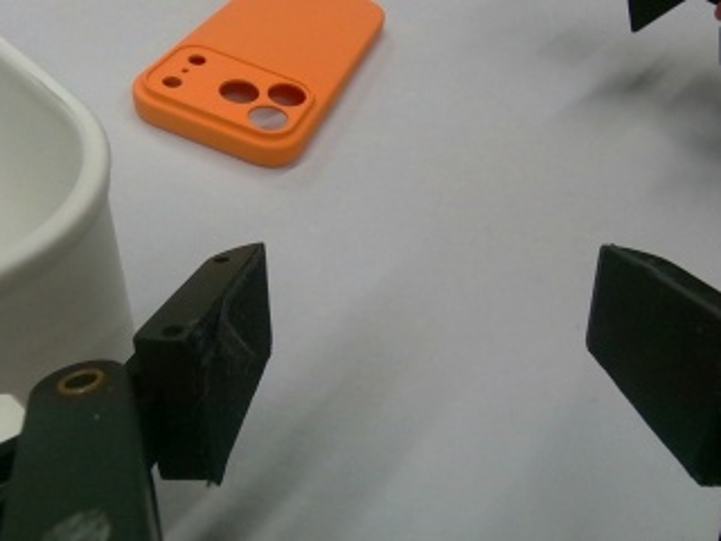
What's the front-to-back distance from the point at (584, 413) to the point at (683, 231), relative to the camera? Answer in centimetres. Just the number.
Answer:
7.1
Is the point at (548, 215) more distant from the camera than 17 cm? Return a boolean.
Answer:
true
Please verify whether the lens is less than 34 cm from the point at (300, 364). Return a boolean.
Answer:
true
